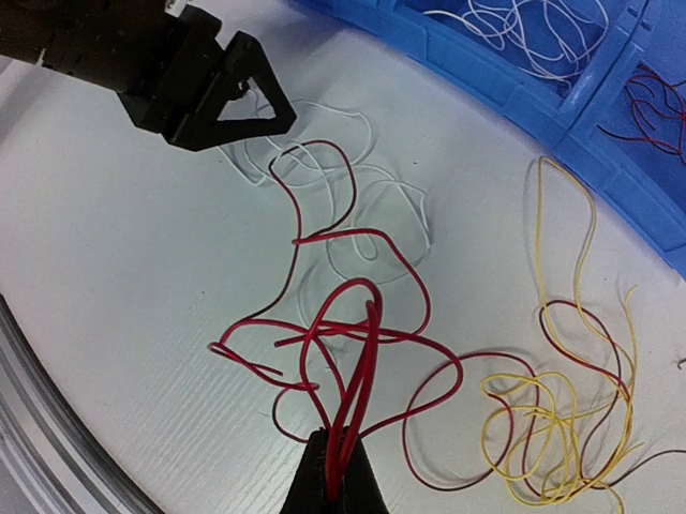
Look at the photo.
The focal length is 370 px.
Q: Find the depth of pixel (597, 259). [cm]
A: around 21.1cm
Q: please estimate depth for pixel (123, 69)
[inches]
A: around 5.7in
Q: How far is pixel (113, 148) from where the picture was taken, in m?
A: around 0.268m
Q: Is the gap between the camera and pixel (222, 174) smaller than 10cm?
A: nope
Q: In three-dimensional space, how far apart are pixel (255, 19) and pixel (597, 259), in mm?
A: around 352mm
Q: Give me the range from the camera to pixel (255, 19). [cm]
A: around 29.3cm
